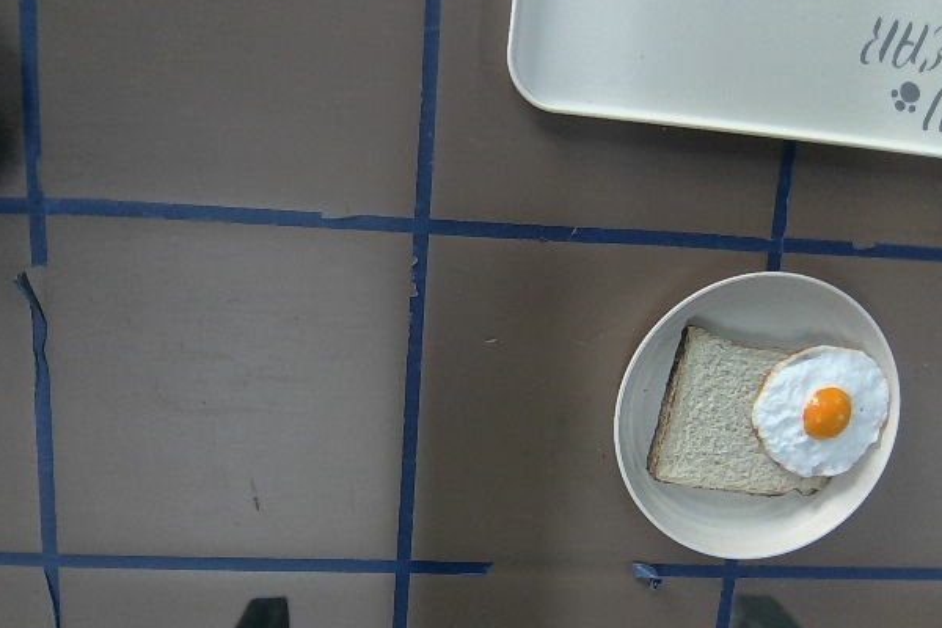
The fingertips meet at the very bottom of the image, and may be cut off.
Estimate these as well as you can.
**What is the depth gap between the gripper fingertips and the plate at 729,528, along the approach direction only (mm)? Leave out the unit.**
346

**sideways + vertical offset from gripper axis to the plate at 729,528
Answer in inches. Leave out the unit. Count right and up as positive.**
(+7.2, -4.1)

